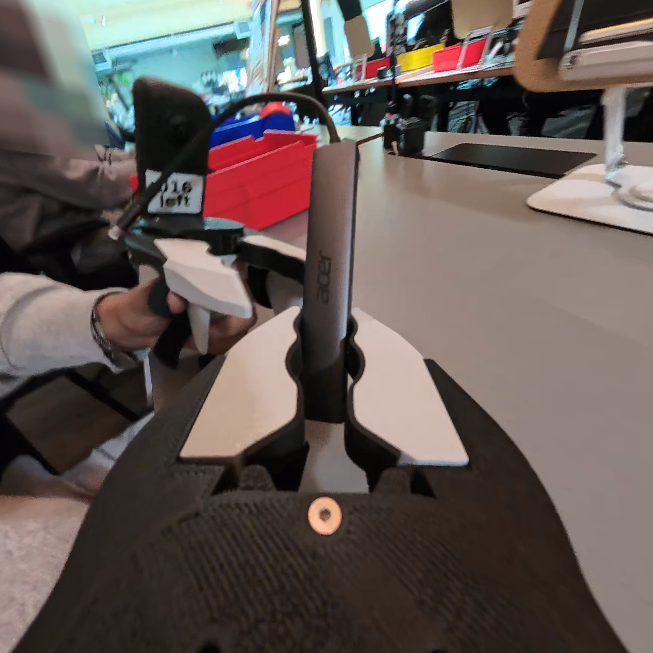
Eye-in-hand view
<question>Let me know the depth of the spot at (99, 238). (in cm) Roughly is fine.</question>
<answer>88 cm</answer>
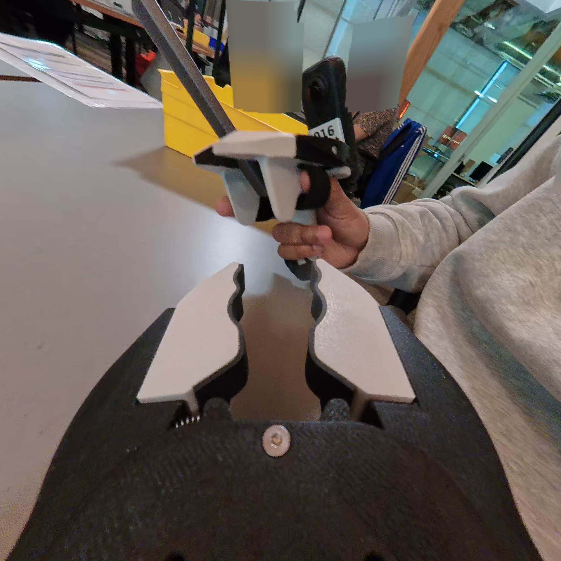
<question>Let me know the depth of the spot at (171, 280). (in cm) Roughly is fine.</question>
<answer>21 cm</answer>
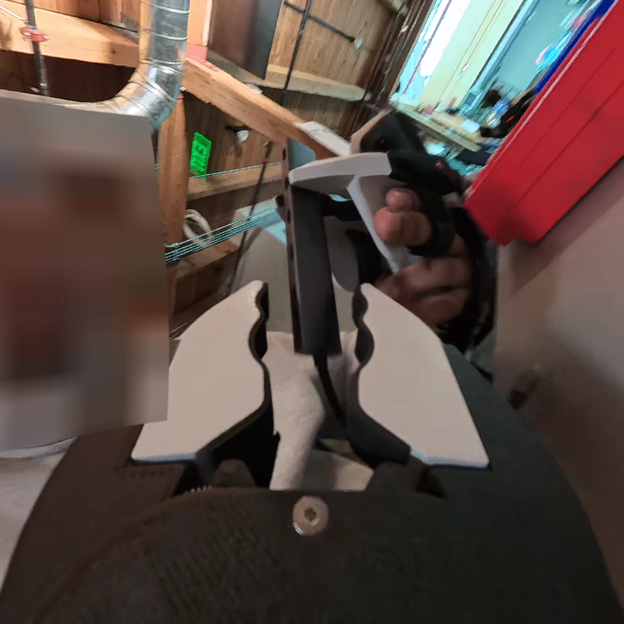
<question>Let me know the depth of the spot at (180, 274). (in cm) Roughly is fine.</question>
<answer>426 cm</answer>
